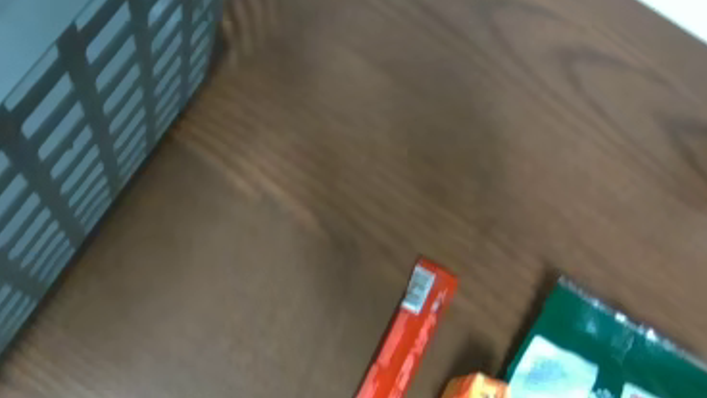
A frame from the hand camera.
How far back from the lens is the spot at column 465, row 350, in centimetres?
44.1 cm
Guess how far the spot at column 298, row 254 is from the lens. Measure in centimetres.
44.1 cm
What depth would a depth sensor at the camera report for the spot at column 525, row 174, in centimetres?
49.8 cm
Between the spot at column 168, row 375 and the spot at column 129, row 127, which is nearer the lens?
The spot at column 129, row 127
